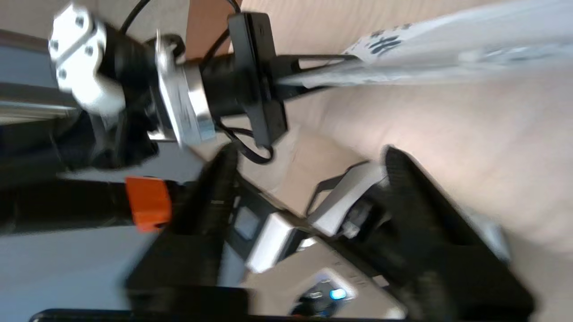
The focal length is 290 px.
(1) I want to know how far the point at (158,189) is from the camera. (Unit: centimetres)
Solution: 50 centimetres.
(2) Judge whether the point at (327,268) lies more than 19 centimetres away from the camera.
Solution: Yep.
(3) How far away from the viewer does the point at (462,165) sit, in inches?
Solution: 9 inches.
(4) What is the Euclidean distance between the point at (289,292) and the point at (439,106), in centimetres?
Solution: 28 centimetres.
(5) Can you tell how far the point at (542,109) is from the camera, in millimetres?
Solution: 195 millimetres.
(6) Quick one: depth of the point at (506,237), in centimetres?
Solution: 21 centimetres.
